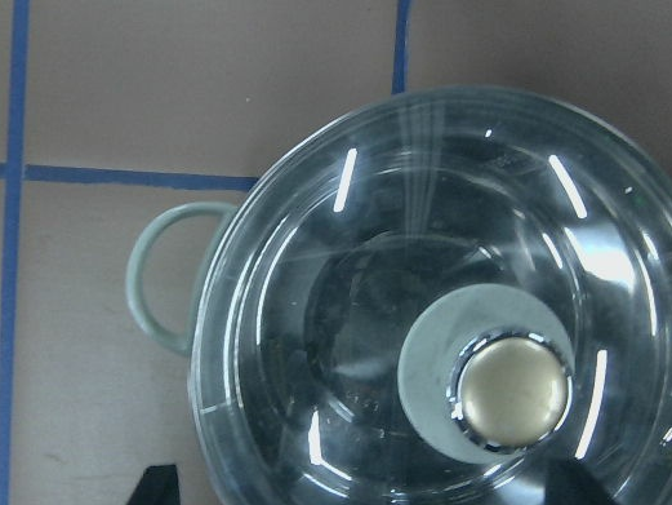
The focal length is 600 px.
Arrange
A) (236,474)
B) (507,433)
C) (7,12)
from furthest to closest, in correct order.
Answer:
(7,12)
(236,474)
(507,433)

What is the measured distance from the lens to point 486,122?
0.947 feet

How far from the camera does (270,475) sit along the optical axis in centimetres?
28.5

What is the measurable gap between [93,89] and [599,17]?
0.334 m

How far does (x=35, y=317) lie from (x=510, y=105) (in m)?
0.312

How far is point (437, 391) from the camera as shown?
0.226m

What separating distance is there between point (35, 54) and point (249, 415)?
268mm

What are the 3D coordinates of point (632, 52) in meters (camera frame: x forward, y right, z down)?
(0.405, 0.198, -0.133)

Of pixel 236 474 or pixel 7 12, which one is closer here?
pixel 236 474

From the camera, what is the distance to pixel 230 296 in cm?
27.1

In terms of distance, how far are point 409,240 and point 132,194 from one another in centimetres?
18.0

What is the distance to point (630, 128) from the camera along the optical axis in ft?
1.336

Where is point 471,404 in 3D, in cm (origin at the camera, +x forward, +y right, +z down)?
(21.0, 4.7, 5.3)

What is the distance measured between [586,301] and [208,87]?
260 millimetres

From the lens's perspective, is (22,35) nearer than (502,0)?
Yes

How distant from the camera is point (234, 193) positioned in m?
0.388

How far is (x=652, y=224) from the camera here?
288 mm

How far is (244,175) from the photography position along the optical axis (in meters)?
0.387

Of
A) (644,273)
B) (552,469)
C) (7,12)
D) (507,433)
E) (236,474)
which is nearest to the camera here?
(552,469)

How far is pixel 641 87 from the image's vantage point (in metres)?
0.407

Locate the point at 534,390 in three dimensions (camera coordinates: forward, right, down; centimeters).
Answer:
(21.1, 6.9, 4.8)

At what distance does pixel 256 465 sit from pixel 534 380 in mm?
139

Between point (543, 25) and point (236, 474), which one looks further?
point (543, 25)
